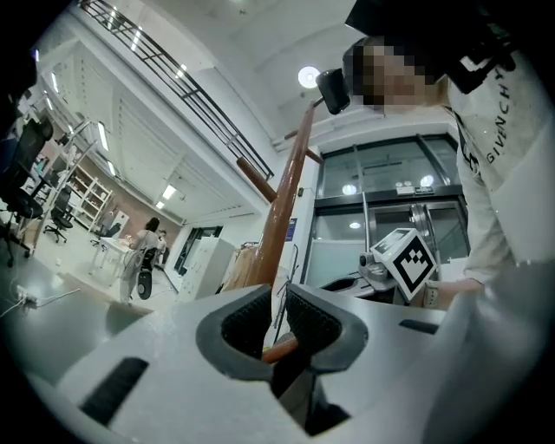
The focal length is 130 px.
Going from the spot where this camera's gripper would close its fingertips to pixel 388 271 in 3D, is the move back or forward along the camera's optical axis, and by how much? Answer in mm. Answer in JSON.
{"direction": "forward", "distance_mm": 31}

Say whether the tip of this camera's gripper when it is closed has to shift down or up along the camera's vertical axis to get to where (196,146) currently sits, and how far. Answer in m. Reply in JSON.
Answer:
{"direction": "up", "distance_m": 1.267}

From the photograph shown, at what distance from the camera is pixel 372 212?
1902 mm

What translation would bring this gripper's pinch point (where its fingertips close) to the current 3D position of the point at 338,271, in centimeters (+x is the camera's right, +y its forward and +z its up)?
(89.4, 167.2, -71.2)

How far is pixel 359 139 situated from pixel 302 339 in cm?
411.6

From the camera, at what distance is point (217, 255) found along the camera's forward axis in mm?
2384

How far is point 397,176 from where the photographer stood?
1994 mm

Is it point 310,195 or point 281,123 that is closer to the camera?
point 310,195

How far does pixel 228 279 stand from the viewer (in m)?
1.510

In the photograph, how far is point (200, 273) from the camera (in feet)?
7.241

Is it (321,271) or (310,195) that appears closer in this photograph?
(321,271)

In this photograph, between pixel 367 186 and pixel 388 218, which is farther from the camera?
pixel 367 186

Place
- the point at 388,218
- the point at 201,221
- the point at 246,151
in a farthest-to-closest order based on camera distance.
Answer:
the point at 201,221 → the point at 246,151 → the point at 388,218

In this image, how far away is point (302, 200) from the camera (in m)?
2.570

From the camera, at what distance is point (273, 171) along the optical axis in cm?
370.8

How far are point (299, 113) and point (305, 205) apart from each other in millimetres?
2851

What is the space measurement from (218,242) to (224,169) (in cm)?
139.6

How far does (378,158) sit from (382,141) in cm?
69.1

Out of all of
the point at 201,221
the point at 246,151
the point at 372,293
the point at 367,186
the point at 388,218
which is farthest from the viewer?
the point at 201,221

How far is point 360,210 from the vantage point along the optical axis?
6.880 ft

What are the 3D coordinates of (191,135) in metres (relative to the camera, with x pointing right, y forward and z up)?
(-1.408, 1.671, 1.381)

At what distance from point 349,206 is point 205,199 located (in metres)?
3.722

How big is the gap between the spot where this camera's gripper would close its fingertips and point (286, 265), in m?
1.403

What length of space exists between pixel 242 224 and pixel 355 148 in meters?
3.638

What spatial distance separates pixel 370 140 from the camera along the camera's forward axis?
2.688 metres

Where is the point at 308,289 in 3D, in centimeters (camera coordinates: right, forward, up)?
(2.4, 9.5, -5.4)

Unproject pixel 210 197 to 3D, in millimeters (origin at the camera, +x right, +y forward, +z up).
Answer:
(-1890, 3383, 655)
